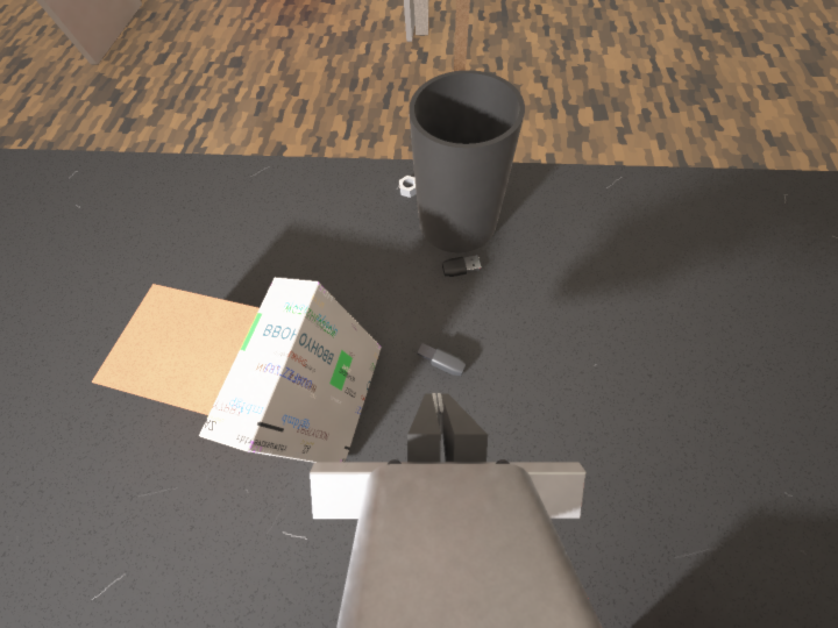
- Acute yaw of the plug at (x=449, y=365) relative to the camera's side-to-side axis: 27 deg
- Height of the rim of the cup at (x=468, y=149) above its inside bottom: 4.0 inches
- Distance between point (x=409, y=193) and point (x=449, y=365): 6.4 inches
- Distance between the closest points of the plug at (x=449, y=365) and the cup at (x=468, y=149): 3.4 inches
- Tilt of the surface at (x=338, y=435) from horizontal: 77 deg
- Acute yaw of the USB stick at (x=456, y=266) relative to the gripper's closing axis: 10 deg
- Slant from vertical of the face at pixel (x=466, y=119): 0 deg
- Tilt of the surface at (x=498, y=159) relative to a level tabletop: 90 deg
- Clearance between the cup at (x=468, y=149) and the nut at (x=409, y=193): 0.5 inches
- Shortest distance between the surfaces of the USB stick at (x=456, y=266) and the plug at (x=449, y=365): 2.4 inches
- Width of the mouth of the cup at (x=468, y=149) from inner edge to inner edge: 2.5 inches
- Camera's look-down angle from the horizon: 66 deg
